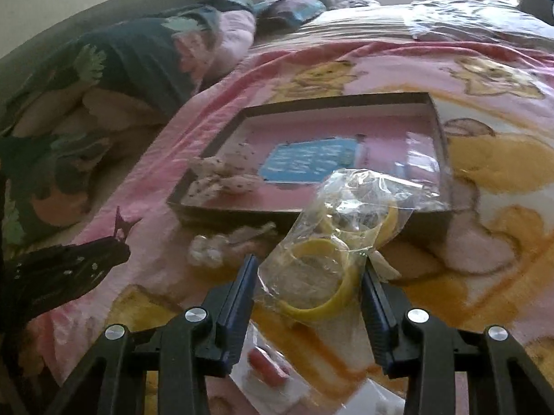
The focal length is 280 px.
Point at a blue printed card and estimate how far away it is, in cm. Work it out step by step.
Position in the image: (307, 162)
Edges: (261, 167), (355, 157)
Apparent span = √((355 − 261)² + (167 − 157)²) = 95 px
Physical span ≈ 12.2 cm
Distance from the camera = focal length × physical span ÷ apparent span = 280 × 12.2 ÷ 95 = 36.0 cm
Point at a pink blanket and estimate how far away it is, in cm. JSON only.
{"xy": [539, 266], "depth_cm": 16.8}
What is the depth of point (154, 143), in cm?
50.8
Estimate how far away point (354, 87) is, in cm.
48.4
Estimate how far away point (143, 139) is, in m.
0.611
